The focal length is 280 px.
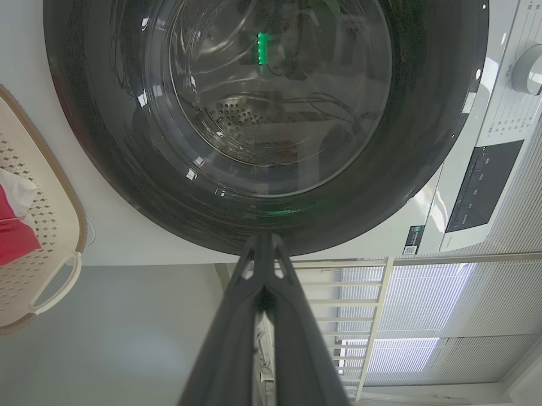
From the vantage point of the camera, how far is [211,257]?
1.610 ft

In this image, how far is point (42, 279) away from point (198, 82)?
400mm

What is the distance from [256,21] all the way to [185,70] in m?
0.114

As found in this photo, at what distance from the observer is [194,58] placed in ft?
1.232

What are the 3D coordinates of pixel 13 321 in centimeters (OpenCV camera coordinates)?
(-35.1, 16.2, 34.3)

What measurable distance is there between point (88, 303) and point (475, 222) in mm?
882

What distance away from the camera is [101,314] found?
0.728 meters

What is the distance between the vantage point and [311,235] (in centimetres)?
43.8

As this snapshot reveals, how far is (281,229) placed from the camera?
0.449m

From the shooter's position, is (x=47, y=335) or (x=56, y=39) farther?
(x=47, y=335)

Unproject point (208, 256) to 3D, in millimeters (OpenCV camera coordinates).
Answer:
(-113, 97, 490)

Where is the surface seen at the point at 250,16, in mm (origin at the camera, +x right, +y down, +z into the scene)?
(-26, -235, 350)

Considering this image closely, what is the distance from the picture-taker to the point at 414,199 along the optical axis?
17.89 inches

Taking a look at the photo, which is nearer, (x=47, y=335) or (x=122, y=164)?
(x=122, y=164)

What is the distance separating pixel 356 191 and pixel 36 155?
48.6cm

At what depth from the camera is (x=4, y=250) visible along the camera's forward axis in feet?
1.003

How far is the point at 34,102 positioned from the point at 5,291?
0.952ft

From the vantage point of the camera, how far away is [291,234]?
0.446 m

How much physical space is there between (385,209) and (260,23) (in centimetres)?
30.0

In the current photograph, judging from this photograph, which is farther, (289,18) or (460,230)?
(460,230)

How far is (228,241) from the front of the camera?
44.9 centimetres
